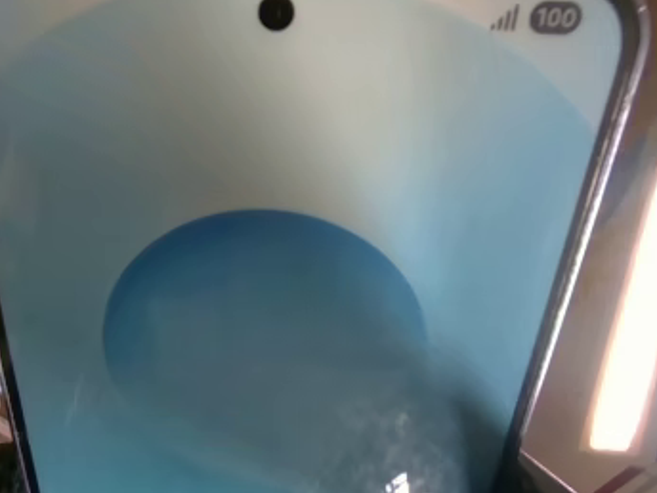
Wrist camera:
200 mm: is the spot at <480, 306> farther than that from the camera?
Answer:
no
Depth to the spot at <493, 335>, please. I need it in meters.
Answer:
approx. 0.079 m
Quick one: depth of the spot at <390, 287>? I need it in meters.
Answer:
approx. 0.076 m
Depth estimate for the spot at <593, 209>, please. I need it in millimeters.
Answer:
approx. 72 mm
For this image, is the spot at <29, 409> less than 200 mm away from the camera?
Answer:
yes
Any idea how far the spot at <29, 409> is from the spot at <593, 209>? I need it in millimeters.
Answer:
approx. 76 mm
